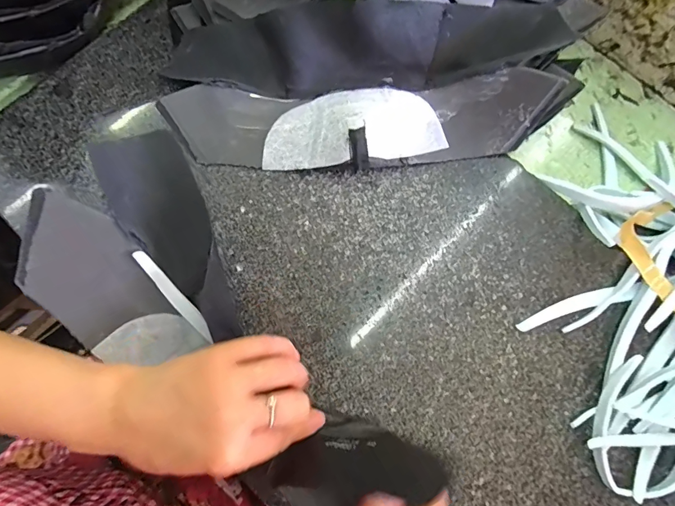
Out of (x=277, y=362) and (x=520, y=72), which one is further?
(x=520, y=72)

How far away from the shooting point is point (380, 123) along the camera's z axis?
1.038 ft

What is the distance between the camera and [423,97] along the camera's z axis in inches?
13.00

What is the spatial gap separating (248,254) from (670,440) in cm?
33.4

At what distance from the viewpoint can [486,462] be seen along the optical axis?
0.938ft

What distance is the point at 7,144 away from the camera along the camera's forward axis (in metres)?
0.331

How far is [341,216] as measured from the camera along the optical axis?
12.76 inches

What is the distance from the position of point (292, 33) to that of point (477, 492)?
0.367 metres

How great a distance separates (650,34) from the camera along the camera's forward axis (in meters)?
0.362

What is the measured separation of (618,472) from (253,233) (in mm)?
330

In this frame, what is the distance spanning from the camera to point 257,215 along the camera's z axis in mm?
322

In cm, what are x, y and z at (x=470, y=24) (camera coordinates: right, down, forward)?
(10.5, -18.1, 30.8)

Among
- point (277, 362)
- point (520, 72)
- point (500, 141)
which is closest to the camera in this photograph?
point (277, 362)

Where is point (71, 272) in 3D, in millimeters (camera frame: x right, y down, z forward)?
(-164, 12, 240)

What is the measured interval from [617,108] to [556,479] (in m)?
0.349

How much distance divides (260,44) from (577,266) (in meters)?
0.319

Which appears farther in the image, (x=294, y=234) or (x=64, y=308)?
(x=294, y=234)

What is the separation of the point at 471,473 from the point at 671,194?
0.279 m

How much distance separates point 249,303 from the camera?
1.007 feet

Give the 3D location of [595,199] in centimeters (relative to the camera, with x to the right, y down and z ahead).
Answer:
(21.6, -4.5, 32.6)

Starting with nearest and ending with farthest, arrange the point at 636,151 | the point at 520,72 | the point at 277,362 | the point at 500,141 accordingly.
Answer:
1. the point at 277,362
2. the point at 520,72
3. the point at 500,141
4. the point at 636,151

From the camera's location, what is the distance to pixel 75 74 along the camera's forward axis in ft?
1.138

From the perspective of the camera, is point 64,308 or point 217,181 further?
point 217,181
